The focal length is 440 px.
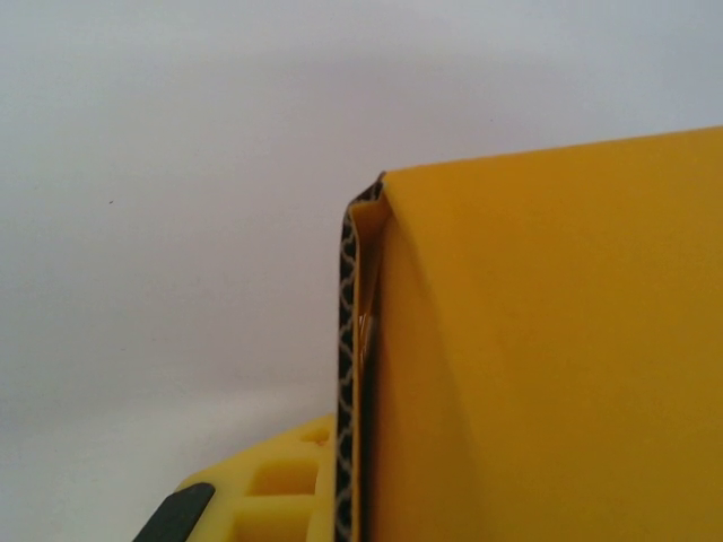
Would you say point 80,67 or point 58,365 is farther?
point 80,67

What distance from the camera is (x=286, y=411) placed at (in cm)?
17.3

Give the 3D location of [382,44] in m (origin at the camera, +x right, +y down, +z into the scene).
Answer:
(0.014, -0.127, 0.247)

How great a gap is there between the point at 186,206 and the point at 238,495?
14.4 cm

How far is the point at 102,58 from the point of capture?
0.629 feet

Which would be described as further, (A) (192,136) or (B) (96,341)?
(A) (192,136)

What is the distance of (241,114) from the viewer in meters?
0.206

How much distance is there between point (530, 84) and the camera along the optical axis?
0.278 metres

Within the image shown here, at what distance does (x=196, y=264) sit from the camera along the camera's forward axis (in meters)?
0.179

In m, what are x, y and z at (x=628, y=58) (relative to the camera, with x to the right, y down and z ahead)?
(0.199, -0.156, 0.322)

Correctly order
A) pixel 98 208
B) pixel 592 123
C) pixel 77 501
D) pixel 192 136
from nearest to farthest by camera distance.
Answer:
1. pixel 77 501
2. pixel 98 208
3. pixel 192 136
4. pixel 592 123

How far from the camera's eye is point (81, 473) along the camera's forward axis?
146 millimetres

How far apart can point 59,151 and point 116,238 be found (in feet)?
0.140

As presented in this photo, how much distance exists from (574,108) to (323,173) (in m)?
0.183

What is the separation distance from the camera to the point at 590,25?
0.318 metres

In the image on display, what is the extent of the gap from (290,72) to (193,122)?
5.8 cm

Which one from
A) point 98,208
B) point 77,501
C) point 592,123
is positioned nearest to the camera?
point 77,501

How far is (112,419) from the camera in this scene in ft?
0.505

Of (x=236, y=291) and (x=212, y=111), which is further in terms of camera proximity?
(x=212, y=111)

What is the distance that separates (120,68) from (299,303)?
0.428ft

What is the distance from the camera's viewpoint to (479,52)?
0.271 meters

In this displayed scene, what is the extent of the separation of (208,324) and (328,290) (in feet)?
0.169

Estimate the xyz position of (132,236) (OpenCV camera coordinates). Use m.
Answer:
(-0.089, -0.014, 0.174)
